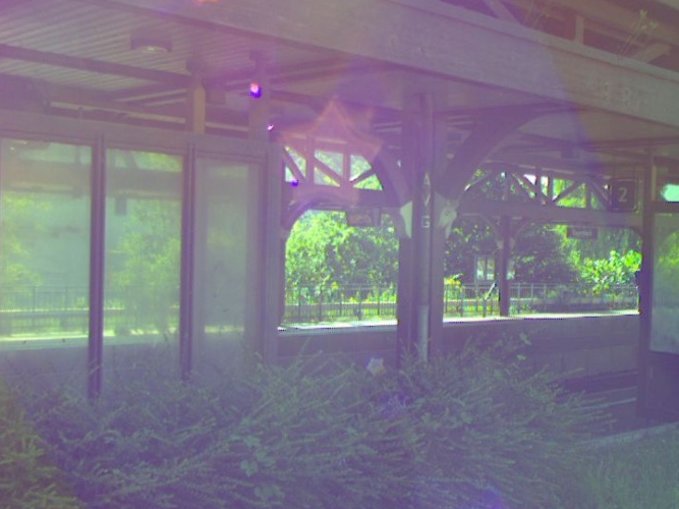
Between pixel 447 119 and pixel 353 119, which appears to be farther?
pixel 447 119

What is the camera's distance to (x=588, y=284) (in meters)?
43.0

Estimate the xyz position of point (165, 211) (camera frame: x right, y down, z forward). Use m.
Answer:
(-0.97, -0.23, 5.63)

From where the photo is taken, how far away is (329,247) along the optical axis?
38.3 meters

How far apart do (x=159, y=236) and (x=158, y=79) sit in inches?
92.9

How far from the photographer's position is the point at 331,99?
844 centimetres

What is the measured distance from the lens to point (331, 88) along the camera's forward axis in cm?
796

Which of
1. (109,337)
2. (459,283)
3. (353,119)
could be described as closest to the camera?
(109,337)

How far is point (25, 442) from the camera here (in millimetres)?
11992

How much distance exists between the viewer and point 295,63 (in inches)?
265

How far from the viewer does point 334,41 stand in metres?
5.80

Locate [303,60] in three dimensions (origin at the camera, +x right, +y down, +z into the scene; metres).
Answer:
(-0.23, -1.23, 6.69)

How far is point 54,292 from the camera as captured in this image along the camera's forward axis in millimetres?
5172

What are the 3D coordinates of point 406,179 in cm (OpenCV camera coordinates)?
(60, -65, 918)

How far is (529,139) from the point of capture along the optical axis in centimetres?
1123

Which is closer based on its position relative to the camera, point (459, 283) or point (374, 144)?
point (374, 144)

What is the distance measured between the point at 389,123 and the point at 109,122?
4.86 m

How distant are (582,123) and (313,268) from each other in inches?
947

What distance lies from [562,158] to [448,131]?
10.5 ft

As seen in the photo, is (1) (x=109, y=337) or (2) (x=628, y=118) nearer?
(1) (x=109, y=337)

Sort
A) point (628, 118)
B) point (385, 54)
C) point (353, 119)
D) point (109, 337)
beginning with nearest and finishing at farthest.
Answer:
1. point (109, 337)
2. point (385, 54)
3. point (353, 119)
4. point (628, 118)

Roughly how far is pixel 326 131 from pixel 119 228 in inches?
200

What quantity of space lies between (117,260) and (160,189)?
0.45m
